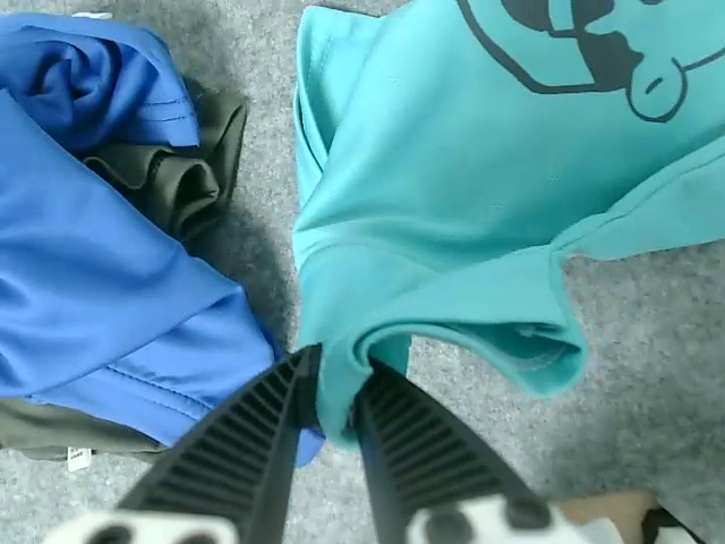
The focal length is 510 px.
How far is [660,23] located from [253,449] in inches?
8.36

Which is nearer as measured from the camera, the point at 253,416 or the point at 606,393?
the point at 253,416

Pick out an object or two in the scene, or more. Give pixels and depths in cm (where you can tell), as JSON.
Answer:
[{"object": "teal shirt", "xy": [453, 217]}, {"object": "crumpled blue shirt", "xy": [103, 251], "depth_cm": 20.1}, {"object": "dark olive shirt", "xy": [182, 175], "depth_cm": 22.2}]

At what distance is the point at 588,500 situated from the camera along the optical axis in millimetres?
233

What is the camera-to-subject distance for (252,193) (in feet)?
0.824

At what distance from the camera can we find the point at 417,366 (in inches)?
9.54

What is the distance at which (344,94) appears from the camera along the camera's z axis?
0.744 feet

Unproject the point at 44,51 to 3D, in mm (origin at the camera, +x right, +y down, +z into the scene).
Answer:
(-129, -90, 208)

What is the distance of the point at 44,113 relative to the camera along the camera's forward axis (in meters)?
0.203

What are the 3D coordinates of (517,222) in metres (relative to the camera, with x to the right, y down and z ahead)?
(0.061, -0.020, 0.200)

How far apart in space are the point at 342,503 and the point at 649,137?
0.216m

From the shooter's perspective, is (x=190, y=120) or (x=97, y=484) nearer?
(x=190, y=120)

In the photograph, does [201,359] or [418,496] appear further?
[201,359]

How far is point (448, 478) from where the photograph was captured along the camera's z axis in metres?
0.087

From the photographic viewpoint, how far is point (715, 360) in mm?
217

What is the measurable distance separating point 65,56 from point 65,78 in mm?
10

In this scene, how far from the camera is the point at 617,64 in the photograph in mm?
198

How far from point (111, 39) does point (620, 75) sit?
19.9 cm
